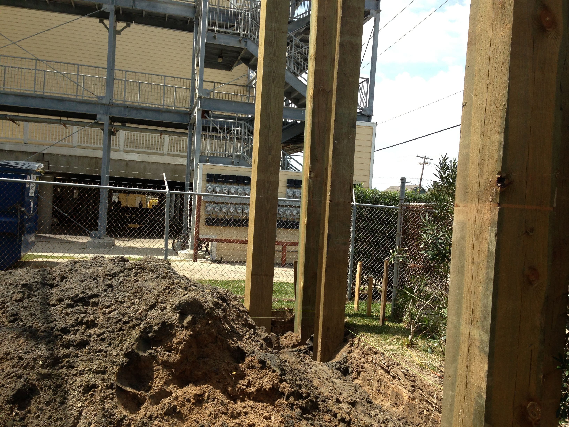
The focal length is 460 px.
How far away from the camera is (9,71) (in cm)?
2092

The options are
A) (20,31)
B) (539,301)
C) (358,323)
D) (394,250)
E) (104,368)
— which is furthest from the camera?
(20,31)

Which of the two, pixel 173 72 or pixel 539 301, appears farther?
pixel 173 72

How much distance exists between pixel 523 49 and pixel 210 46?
16164 millimetres

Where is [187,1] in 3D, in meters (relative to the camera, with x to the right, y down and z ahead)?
(-3.65, -7.97, 17.14)

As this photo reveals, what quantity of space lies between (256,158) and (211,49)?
13464 millimetres

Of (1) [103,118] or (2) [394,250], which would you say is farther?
(1) [103,118]

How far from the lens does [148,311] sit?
11.8ft

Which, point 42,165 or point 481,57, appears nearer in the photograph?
point 481,57

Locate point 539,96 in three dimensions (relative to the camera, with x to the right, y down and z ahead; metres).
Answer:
(0.81, -0.37, 1.45)

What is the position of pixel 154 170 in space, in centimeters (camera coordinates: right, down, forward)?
(-628, -209, 2211)

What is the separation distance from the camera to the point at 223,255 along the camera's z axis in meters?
13.9

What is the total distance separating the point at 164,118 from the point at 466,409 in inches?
663

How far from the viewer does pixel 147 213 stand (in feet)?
80.6

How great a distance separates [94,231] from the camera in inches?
563

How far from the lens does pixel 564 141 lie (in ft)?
4.88

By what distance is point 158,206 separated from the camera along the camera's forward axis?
24.2 meters

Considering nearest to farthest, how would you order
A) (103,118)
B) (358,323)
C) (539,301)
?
(539,301) < (358,323) < (103,118)

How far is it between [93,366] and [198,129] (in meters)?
12.7

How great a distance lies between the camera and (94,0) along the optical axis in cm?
1569

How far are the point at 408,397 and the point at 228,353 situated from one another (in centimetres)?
177

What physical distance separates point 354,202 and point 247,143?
8.14 metres

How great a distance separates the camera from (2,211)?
30.6 feet
